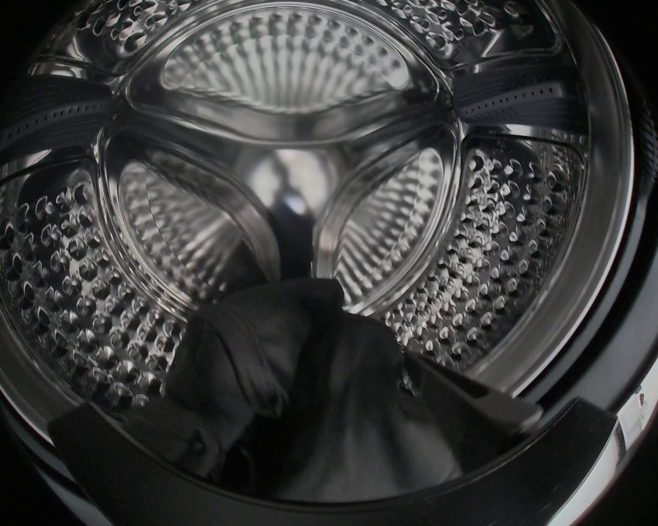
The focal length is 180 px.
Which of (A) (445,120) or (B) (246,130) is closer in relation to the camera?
(B) (246,130)

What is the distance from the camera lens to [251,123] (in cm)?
13.5

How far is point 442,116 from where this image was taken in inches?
6.78

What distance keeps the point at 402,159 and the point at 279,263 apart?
0.195m

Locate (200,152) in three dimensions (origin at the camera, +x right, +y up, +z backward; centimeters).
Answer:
(-12.6, 10.9, -13.4)

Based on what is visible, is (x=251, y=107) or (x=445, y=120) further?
(x=445, y=120)

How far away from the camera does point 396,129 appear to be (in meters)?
0.172

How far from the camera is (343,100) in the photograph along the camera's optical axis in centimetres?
14.8

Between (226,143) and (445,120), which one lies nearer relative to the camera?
(226,143)

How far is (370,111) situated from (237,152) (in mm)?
149

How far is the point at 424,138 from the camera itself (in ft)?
0.610

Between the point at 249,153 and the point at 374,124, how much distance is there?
5.37 inches

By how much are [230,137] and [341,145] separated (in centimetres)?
10.9

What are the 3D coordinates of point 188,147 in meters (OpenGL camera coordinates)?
(-0.139, 0.114, -0.128)

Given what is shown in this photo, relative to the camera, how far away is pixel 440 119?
0.175 m

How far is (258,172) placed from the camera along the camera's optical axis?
155 millimetres

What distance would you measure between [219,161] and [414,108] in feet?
0.775

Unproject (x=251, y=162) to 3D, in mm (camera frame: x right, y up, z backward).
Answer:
(-75, 97, -150)

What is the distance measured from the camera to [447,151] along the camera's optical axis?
0.638ft

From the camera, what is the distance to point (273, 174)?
0.516ft

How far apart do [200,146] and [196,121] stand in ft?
0.093
